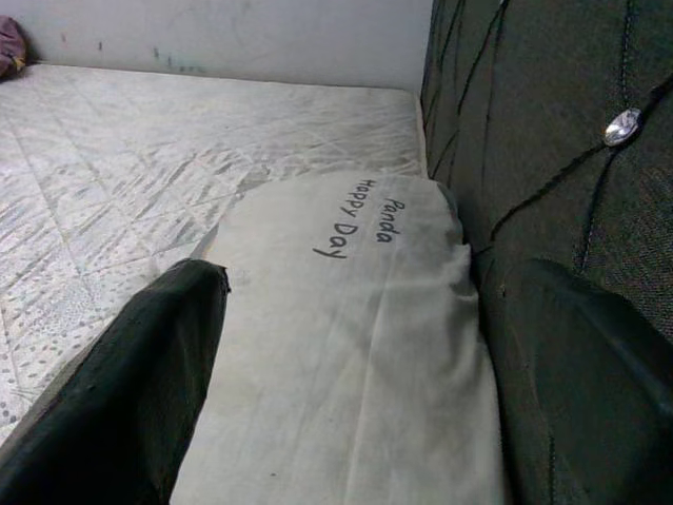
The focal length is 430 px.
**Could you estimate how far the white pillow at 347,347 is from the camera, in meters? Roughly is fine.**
0.30 m or so.

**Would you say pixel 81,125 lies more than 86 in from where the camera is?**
No.

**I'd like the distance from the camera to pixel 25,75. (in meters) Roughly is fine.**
That's 1.28 m.

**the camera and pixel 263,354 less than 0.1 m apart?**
No.

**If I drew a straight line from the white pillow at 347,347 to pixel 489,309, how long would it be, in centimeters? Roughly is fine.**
It's about 14 cm.

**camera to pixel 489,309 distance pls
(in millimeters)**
Approximately 363 mm.

